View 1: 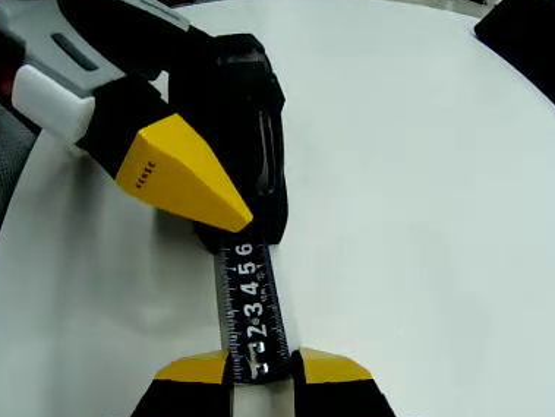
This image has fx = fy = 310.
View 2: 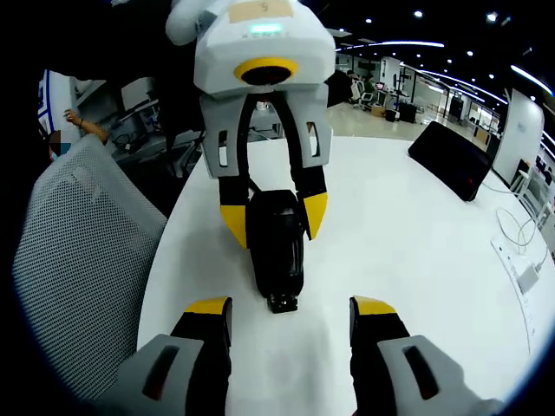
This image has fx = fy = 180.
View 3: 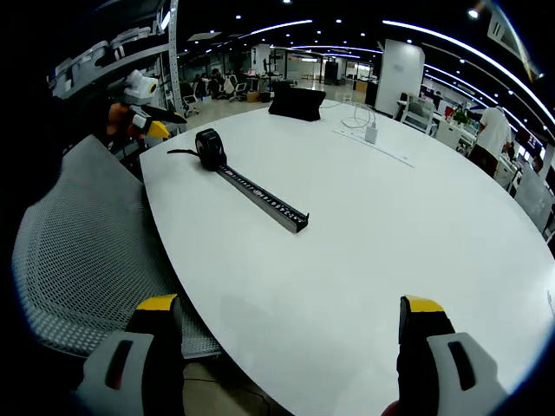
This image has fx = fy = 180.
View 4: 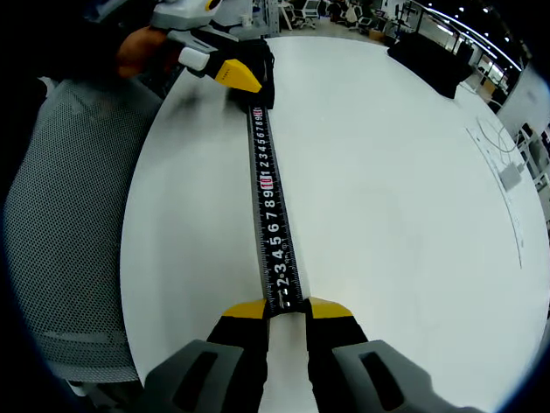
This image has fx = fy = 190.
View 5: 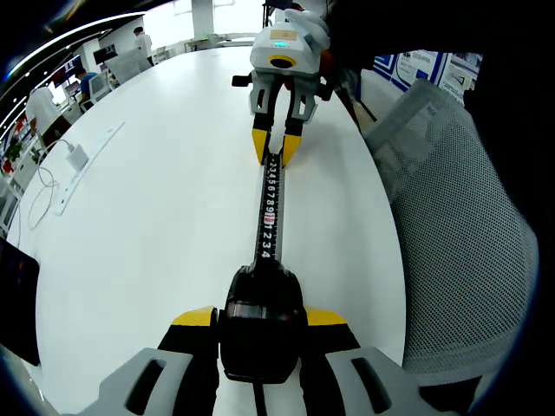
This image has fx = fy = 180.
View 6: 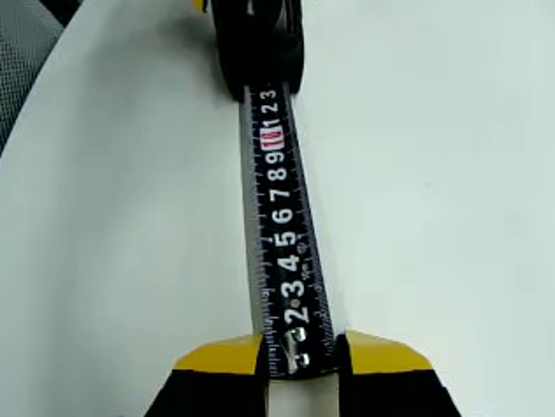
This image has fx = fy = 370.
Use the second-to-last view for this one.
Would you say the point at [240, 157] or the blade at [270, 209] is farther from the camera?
point at [240, 157]
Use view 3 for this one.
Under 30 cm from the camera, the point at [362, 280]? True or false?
true
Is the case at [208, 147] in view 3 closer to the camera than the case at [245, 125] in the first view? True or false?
false
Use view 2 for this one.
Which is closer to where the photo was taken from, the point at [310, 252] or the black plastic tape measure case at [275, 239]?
black plastic tape measure case at [275, 239]
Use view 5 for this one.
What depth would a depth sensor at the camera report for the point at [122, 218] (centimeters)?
19.7
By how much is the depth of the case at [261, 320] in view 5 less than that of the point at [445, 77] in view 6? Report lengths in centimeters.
11.8
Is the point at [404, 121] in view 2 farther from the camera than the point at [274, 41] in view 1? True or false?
true
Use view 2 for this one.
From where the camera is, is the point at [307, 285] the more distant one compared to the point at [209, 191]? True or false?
false
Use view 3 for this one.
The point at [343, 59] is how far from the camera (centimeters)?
439.9
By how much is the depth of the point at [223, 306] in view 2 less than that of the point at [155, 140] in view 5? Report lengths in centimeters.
19.4
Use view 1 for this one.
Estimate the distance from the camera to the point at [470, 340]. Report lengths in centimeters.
12.4
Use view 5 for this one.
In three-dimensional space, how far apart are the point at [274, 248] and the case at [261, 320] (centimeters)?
11.3
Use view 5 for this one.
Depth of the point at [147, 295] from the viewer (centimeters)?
15.4
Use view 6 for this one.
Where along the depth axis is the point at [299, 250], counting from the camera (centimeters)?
14.1
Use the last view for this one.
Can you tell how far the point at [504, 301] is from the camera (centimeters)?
12.8
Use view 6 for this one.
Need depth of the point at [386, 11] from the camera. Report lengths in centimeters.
23.3
